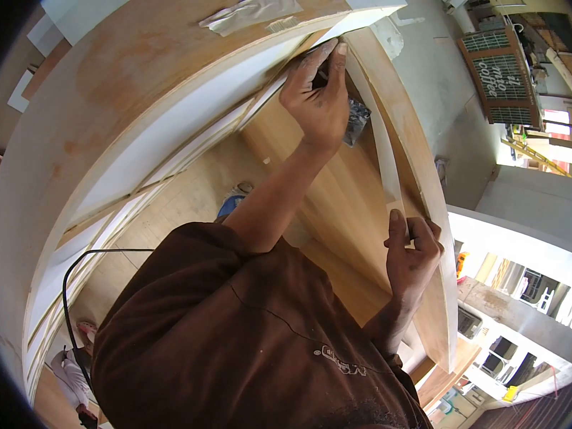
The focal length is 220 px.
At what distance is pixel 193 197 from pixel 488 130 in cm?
382.3

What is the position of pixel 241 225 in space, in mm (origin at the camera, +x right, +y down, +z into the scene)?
(-66, 17, 319)

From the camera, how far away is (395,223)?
0.260 m

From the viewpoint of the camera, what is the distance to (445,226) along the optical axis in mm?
319

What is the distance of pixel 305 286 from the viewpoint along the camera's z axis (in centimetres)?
37.7

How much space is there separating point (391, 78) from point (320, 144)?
133 millimetres

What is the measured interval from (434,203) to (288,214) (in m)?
0.233

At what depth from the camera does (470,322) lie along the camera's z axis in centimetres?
177.9

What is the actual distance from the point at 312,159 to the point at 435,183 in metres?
0.196

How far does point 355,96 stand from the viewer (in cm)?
24.8

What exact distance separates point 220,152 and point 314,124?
101.2 cm

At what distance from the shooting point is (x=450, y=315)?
0.437 metres

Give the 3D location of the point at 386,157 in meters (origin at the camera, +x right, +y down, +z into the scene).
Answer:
(0.129, -0.075, 0.257)

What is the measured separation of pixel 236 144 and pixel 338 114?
994mm

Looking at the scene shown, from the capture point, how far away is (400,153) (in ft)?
0.865

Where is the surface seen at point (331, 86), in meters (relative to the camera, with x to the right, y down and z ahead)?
(0.052, -0.153, 0.226)

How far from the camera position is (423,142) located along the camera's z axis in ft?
0.839

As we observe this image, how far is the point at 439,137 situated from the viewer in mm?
1866
